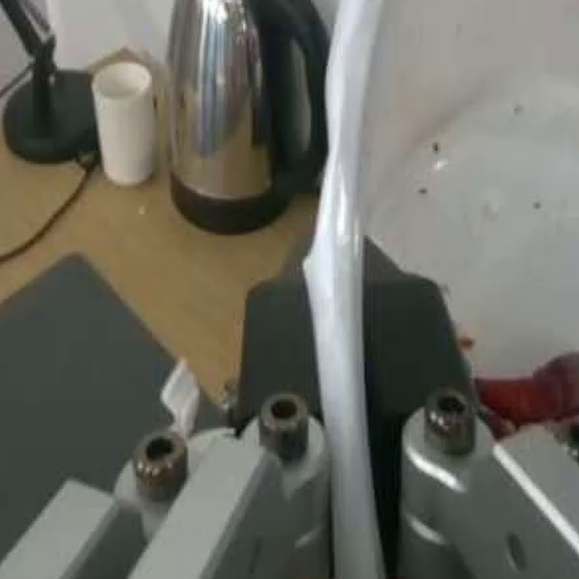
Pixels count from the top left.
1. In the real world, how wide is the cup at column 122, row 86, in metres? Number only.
0.068
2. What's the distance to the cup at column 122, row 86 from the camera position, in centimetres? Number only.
77.0
